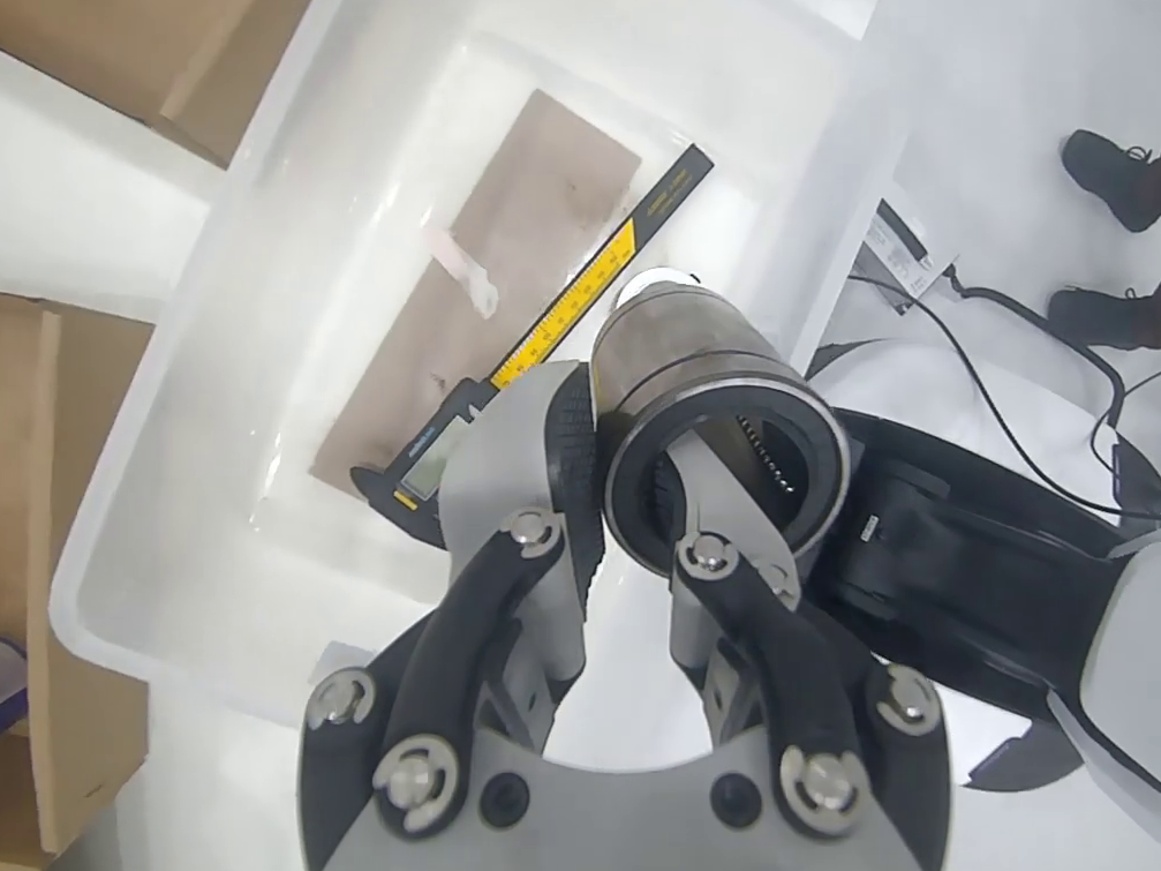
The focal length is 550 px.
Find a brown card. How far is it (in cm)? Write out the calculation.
Location: (545, 196)
Opposite edges: (421, 279), (518, 339)
Size in the image = √((518 − 421)² + (339 − 279)²) = 114 px
True size ≈ 5.5 cm
Distance = focal length × true size ÷ size in the image = 550 × 5.5 ÷ 114 = 26.5 cm
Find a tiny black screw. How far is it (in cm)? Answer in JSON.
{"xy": [736, 797], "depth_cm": 6.1}
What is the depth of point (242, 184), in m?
0.164
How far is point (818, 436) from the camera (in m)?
0.116
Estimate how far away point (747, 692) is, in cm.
7.7
